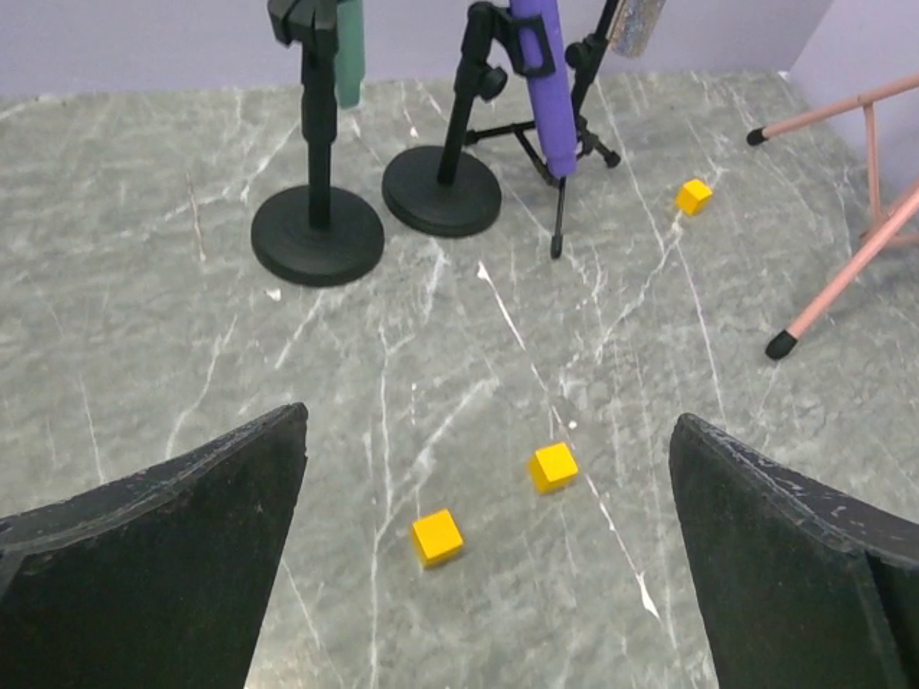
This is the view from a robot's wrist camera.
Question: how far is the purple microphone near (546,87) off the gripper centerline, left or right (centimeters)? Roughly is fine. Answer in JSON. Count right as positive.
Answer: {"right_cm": 3}

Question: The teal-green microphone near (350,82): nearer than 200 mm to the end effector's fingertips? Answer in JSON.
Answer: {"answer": false}

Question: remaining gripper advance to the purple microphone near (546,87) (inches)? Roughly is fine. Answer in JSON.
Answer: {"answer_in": 15}

